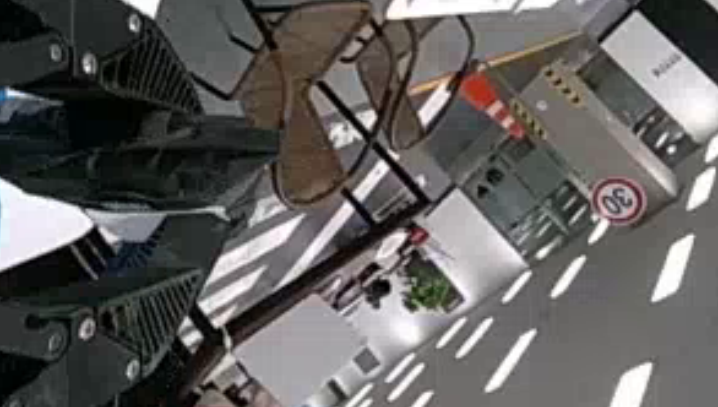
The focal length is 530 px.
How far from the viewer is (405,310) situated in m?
8.869

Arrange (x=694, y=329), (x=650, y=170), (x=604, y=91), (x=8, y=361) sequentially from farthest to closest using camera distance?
(x=604, y=91) → (x=650, y=170) → (x=694, y=329) → (x=8, y=361)

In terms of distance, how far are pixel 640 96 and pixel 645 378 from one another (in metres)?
5.946

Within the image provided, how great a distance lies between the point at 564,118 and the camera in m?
7.510

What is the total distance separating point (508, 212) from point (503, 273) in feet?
3.460

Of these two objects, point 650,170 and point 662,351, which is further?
point 650,170

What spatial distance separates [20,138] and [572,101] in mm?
8057

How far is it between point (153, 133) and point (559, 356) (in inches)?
224.70

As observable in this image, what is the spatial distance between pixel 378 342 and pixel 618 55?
20.001ft

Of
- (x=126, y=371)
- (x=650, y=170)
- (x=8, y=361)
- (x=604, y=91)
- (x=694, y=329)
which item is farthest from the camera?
(x=604, y=91)

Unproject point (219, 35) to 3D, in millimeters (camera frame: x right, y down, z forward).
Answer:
(-523, -632, 1992)

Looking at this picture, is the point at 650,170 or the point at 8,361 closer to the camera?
the point at 8,361

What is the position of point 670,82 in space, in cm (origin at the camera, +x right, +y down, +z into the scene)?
(481.6, -188.2, 800.3)

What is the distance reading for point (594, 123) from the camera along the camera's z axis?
24.183 ft

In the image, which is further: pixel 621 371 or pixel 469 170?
pixel 469 170

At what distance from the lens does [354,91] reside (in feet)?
11.946

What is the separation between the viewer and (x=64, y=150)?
15.9cm

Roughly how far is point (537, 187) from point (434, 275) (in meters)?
2.323

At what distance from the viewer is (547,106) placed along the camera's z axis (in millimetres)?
7571

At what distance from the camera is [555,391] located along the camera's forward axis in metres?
4.687

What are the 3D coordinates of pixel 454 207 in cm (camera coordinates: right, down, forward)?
(163.6, 6.0, 904.4)

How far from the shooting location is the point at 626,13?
314.75 inches

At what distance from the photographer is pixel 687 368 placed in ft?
11.058
